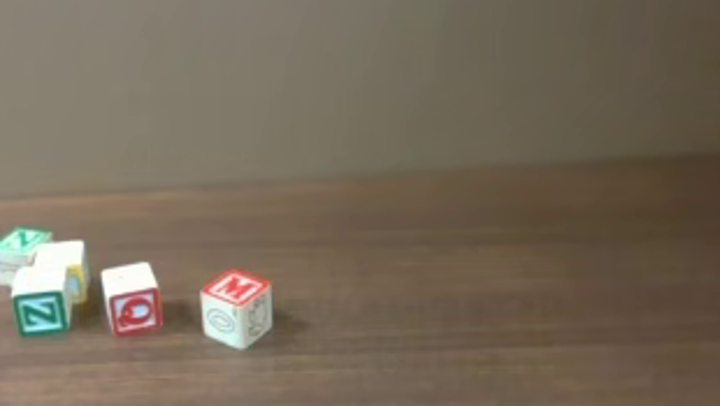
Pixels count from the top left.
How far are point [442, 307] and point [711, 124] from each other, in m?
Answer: 0.354
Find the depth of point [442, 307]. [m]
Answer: 0.464
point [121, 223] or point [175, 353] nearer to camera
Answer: point [175, 353]
